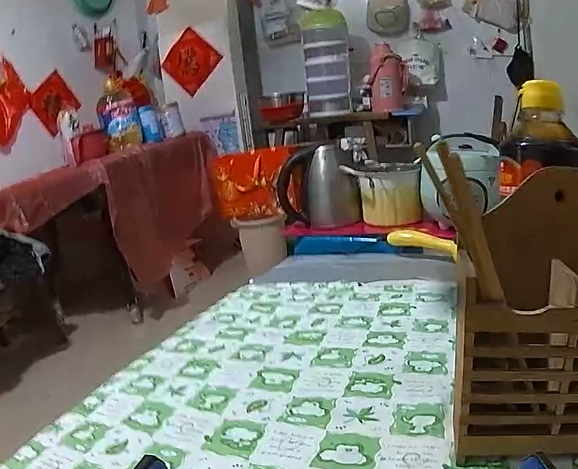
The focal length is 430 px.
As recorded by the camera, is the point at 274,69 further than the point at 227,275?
Yes

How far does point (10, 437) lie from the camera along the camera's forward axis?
117.1cm

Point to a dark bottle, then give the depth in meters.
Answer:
[541, 130], 0.280 meters

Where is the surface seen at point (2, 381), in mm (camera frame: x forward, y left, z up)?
(1554, 1316, -554)

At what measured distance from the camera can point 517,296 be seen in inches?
10.53

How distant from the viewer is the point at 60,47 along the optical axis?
7.659 ft

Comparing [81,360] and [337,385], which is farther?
[81,360]

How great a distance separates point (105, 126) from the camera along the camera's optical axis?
1.71 meters

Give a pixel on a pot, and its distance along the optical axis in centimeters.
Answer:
[388,196], 103.0 centimeters

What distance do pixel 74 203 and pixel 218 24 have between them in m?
1.32

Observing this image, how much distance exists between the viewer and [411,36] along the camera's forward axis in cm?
222.7

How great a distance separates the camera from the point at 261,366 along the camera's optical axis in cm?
42.4

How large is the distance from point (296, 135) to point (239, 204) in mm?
520

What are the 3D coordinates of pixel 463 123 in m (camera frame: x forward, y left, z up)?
(2.298, -0.967, 0.683)

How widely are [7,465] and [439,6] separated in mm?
2612

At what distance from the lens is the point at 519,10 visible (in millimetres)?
1914

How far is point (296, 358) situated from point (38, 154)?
2.45 metres

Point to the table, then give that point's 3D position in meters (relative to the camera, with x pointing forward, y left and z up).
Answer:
[272, 421], at (0.323, 0.015, -0.148)

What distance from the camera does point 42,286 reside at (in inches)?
79.14

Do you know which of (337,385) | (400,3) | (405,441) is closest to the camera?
(405,441)

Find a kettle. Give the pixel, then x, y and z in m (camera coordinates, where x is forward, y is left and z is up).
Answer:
[322,185], at (1.098, -0.083, 0.126)

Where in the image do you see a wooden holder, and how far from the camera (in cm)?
(557,351), 21.6 cm
